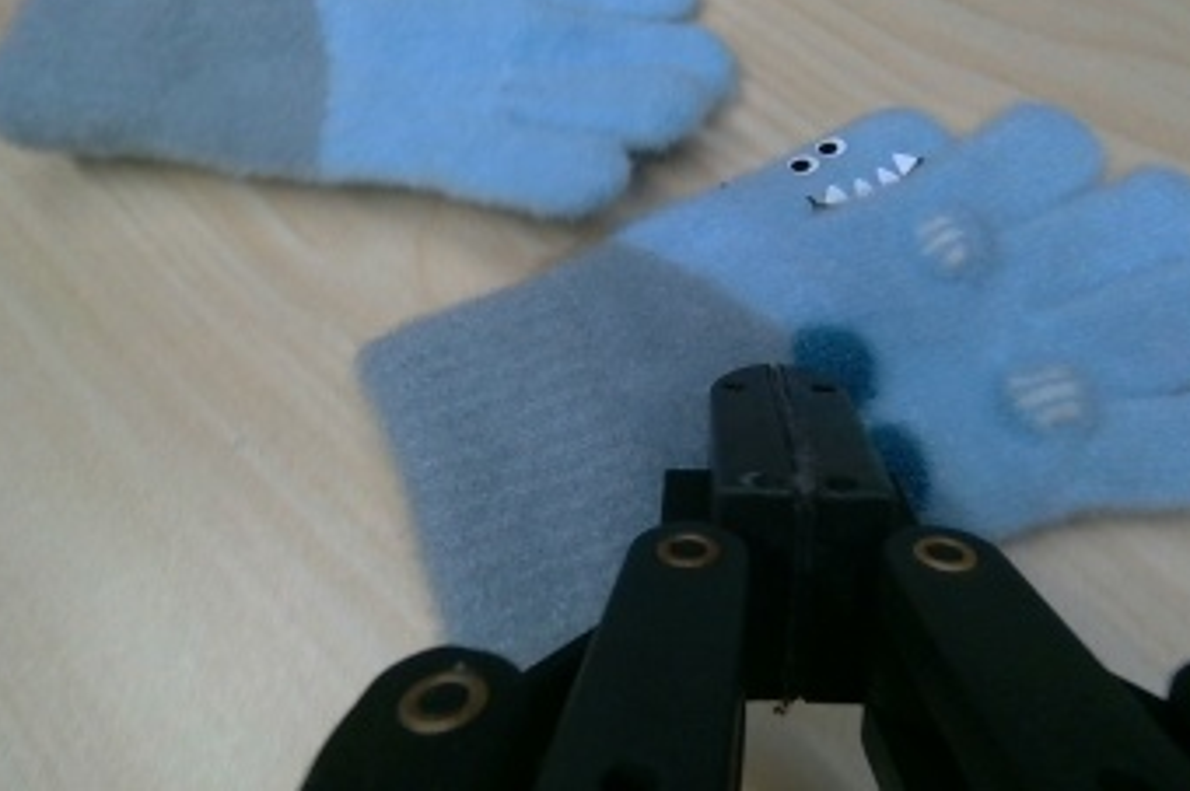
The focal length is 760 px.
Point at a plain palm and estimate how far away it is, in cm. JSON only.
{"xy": [390, 57], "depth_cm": 14.1}
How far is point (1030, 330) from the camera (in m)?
0.12
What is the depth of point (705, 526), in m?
0.07
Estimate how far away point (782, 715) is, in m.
0.09
